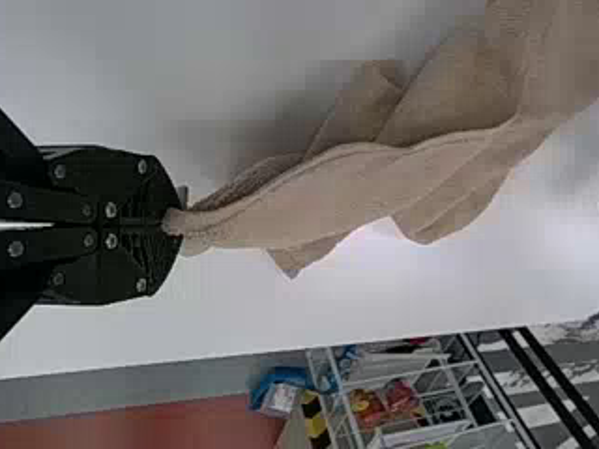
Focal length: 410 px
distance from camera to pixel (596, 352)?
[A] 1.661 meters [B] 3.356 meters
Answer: [B] 3.356 meters
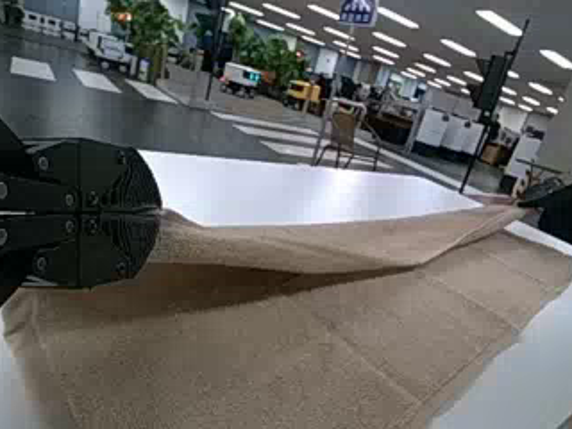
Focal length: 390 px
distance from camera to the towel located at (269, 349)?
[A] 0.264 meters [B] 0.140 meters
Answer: [A] 0.264 meters
